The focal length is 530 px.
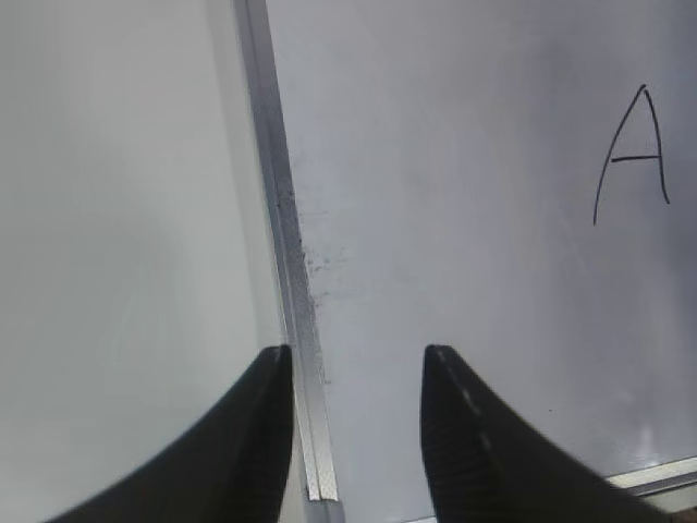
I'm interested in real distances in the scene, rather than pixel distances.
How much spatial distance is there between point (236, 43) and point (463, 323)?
0.212 meters

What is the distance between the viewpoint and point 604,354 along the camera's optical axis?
0.343 meters

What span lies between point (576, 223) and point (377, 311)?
137 mm

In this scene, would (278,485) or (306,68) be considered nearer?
(278,485)

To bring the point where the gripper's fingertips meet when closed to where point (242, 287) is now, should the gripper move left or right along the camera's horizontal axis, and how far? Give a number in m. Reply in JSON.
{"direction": "left", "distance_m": 0.064}

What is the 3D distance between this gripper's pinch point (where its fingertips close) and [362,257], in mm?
199

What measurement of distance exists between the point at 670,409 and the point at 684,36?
240mm

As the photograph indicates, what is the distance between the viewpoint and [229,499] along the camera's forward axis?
0.214 feet

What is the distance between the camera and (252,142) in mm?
310

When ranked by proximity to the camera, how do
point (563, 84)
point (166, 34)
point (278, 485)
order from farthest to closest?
point (563, 84) → point (166, 34) → point (278, 485)

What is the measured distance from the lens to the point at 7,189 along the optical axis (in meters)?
0.291

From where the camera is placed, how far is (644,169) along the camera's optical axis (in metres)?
0.344

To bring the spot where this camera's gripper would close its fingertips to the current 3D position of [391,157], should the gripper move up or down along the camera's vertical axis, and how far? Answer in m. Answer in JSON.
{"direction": "up", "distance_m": 0.083}

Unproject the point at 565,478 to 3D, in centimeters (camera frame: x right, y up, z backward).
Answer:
(2.8, -3.0, -6.9)

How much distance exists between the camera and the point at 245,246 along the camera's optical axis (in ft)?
1.019

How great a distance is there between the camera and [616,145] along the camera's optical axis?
1.117ft

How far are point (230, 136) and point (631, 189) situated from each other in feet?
0.823

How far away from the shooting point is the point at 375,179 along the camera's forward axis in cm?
31.8

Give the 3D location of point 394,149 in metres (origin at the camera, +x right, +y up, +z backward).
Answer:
(0.027, 0.056, -0.319)

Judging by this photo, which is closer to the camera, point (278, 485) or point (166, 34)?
point (278, 485)

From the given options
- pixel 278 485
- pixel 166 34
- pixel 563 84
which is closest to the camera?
pixel 278 485

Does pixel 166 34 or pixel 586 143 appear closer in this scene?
pixel 166 34

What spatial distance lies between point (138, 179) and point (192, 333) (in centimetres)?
9.2

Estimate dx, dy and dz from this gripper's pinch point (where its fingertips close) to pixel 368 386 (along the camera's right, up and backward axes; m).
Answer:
(0.010, -0.054, -0.200)

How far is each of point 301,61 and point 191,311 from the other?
0.156 metres

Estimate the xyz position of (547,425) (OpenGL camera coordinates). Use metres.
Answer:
(0.124, -0.114, -0.338)

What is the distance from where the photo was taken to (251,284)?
12.27 inches
